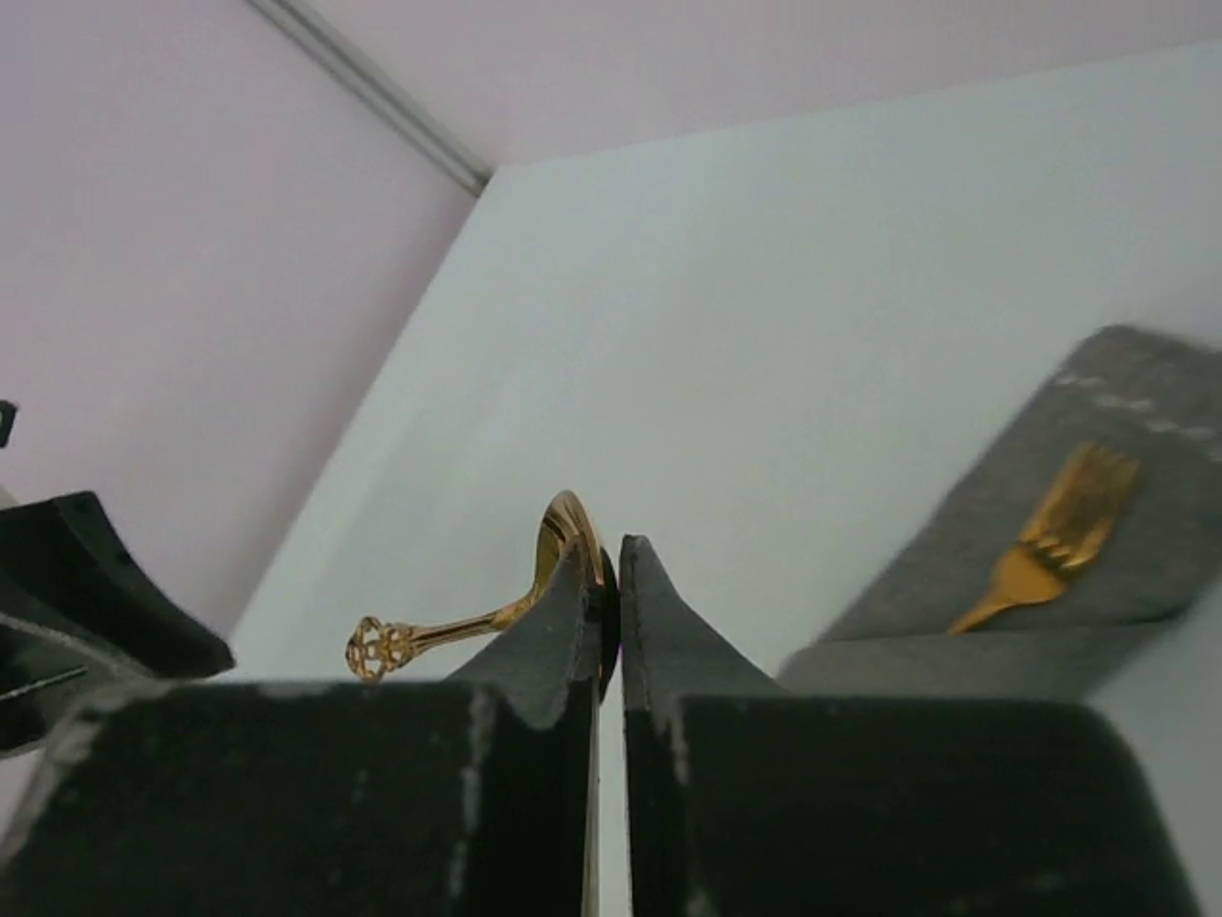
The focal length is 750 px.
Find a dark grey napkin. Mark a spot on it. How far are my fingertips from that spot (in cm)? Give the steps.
Where the fingertips would meet: at (606, 552), depth ≈ 14.9 cm
Dark grey napkin: at (1138, 392), depth ≈ 28.1 cm
Forward = object depth - fingertip depth = 28.1 - 14.9 = 13.2 cm
Right of the fingertips ≈ 20.1 cm
Down from the fingertips ≈ -4.5 cm
Distance = √(forward² + right² + down²) = √(13.2² + 20.1² + (-4.5)²) = 24.5 cm
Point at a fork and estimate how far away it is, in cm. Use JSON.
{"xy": [1066, 533], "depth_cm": 29.5}
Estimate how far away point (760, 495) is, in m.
0.430
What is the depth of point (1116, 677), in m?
0.278
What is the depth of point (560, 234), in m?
0.731
